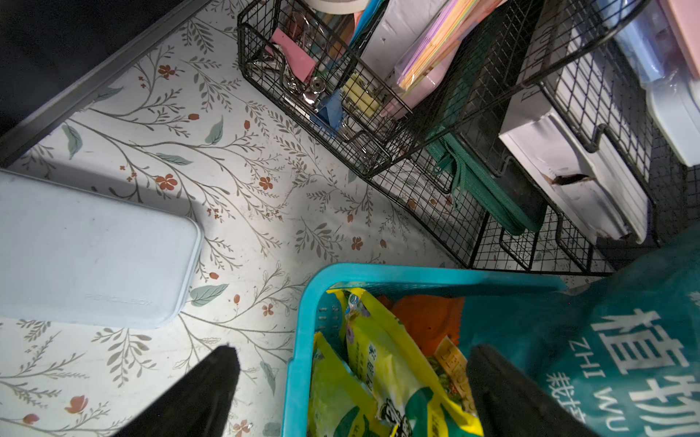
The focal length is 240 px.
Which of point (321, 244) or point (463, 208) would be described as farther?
point (463, 208)

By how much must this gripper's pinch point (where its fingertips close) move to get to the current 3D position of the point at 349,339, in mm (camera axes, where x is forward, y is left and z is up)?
(127, 0, -53)

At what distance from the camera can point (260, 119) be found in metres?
0.280

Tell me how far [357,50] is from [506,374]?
0.893 ft

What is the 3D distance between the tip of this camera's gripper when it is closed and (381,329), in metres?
0.105

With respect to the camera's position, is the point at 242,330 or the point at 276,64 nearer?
the point at 242,330

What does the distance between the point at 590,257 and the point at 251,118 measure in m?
0.399

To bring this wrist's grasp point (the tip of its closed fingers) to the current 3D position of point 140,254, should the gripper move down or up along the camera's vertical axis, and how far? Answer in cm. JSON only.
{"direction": "up", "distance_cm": 2.3}

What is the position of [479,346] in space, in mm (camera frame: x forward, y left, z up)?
(90, -48, -44)

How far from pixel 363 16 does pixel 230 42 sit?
6.00 inches

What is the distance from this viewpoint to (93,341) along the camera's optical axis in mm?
200

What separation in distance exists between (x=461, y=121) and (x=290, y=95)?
17.3 centimetres

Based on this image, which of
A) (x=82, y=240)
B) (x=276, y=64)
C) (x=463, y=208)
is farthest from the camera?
(x=463, y=208)

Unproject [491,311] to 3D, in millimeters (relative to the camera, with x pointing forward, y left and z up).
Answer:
(207, -120, -74)

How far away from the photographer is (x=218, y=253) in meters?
0.246

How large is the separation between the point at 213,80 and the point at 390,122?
22.1 cm

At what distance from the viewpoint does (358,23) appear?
0.797 ft

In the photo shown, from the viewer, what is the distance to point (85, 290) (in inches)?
7.09

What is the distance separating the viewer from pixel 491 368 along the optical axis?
0.263ft

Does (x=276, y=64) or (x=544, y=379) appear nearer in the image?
(x=544, y=379)

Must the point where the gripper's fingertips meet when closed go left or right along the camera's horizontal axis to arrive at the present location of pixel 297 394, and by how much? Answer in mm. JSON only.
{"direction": "left", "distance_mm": 35}

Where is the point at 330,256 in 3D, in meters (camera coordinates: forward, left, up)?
(0.294, 0.023, -0.043)

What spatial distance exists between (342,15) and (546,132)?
0.212m

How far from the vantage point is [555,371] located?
15.4cm

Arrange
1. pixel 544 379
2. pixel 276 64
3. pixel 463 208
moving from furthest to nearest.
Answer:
pixel 463 208 > pixel 276 64 > pixel 544 379

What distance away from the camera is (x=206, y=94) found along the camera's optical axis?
0.850ft

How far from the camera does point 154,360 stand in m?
0.214
